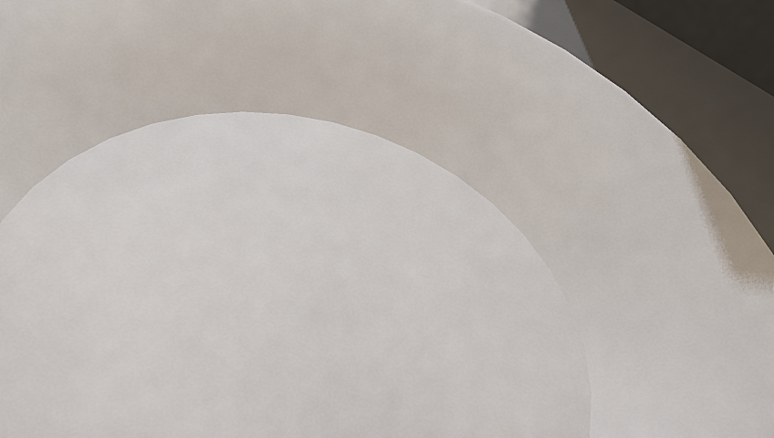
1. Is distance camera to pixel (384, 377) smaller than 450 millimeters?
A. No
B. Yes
B
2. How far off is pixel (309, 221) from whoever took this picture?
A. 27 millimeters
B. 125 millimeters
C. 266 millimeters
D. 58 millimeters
C
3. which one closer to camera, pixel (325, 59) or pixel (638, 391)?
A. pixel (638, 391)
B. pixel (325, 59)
A
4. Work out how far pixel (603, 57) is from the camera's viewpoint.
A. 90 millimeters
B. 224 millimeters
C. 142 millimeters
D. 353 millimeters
D
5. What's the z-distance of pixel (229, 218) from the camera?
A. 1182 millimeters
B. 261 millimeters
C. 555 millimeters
B
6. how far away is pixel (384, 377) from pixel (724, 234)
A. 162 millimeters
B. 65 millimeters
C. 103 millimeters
C
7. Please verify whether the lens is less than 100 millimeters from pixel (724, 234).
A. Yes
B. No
B
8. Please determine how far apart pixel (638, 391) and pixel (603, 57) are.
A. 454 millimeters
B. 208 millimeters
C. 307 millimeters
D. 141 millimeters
D
